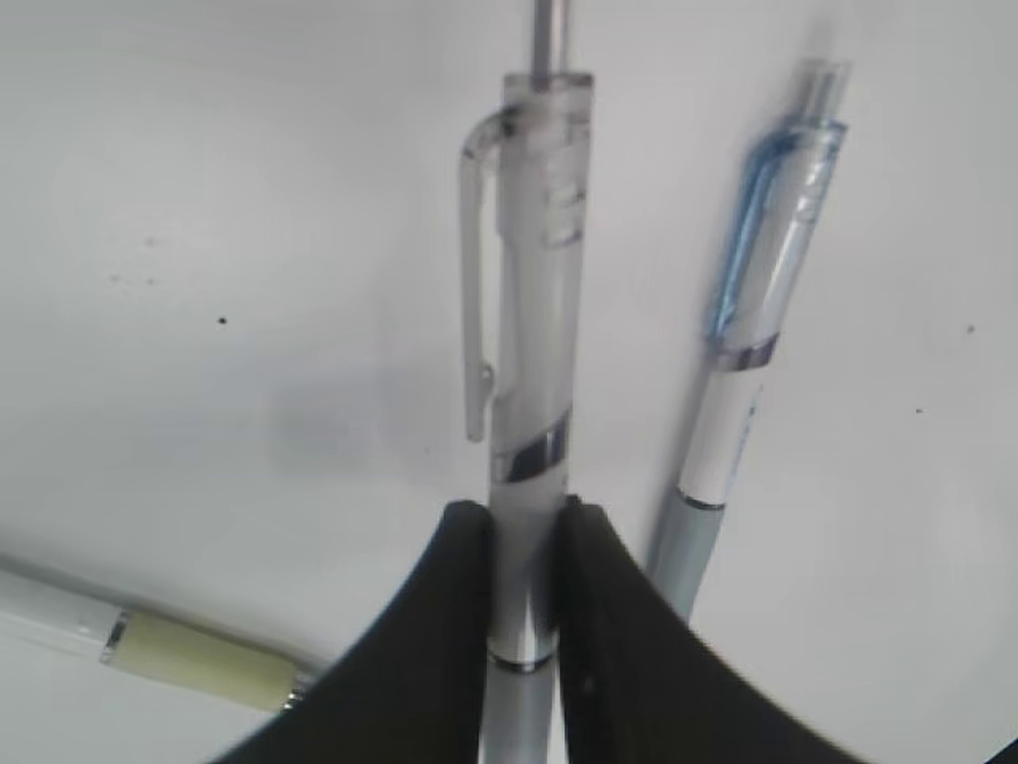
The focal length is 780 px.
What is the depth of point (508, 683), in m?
0.12
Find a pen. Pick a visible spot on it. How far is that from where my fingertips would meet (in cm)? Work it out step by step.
Where the fingertips would meet: at (525, 562), depth ≈ 12.0 cm
Pen: at (789, 167), depth ≈ 15.5 cm
Ahead = object depth − fingertip depth = 15.5 − 12.0 = 3.5 cm
Right of the fingertips ≈ 5.3 cm
Down from the fingertips ≈ -6.9 cm
Straight-line distance = √(ahead² + right² + down²) = √(3.5² + 5.3² + (-6.9)²) = 9.4 cm
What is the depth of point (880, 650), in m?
0.21
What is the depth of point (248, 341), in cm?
15.7
